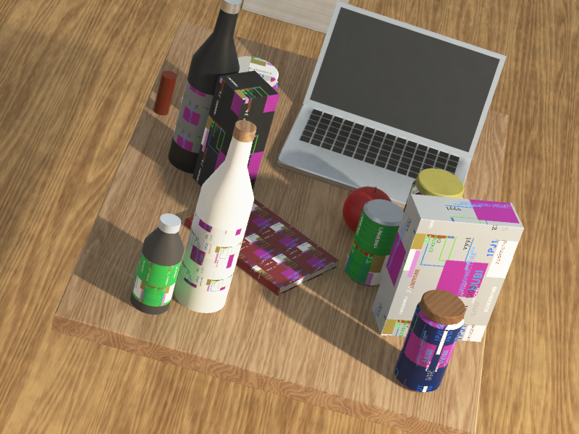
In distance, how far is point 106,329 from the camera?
267.6 cm

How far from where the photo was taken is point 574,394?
160.15 inches

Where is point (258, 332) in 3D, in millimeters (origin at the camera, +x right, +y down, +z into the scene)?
(-44, 166, 2752)

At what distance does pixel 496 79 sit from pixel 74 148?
54.92 inches

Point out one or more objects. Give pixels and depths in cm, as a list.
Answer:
- box [230,108]: 291.9 cm
- can [373,241]: 286.0 cm

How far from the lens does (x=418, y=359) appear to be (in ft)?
8.83

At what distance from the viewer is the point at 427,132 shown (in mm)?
3271

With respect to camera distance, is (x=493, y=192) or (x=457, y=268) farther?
(x=493, y=192)

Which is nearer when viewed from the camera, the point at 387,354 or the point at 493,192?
the point at 387,354

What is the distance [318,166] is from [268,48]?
386mm

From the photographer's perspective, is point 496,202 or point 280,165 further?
point 280,165

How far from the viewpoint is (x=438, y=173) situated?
2.95 meters

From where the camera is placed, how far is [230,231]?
267.9cm

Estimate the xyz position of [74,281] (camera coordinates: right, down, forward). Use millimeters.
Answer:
(-309, 92, 2747)

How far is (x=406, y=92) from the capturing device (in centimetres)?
327.4

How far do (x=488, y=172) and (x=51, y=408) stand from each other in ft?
3.21

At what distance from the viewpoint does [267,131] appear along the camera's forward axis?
9.723 ft

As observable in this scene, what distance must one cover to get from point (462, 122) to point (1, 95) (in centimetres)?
156.0
